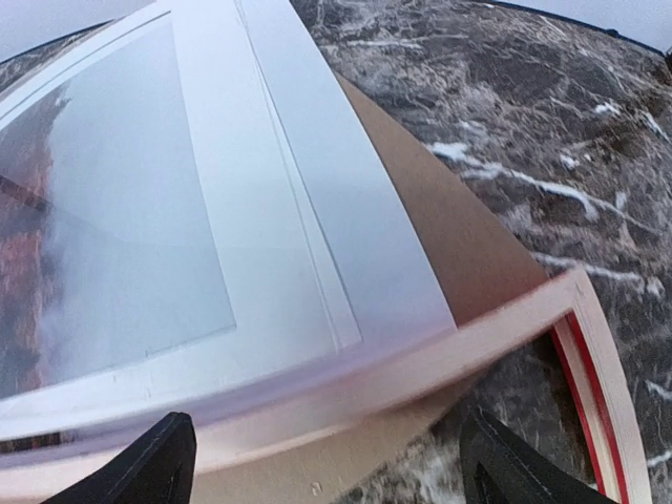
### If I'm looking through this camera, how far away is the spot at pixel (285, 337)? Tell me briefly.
Somewhere near 15.4cm.

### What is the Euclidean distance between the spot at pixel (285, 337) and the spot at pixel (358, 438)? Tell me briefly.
Looks like 5.6cm.

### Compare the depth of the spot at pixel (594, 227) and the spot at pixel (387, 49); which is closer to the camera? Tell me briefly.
The closer one is the spot at pixel (594, 227).

